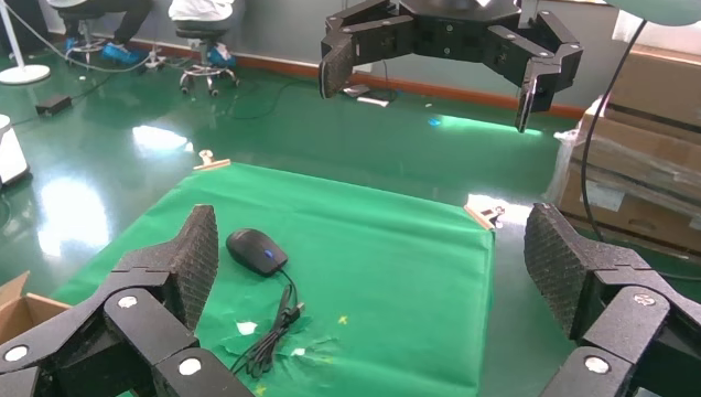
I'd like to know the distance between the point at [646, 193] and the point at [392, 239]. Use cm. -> about 153.3 centimetres
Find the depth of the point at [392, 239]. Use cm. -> about 80.4 centimetres
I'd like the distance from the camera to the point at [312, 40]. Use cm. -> about 349.5 centimetres
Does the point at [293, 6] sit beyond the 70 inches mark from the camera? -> yep
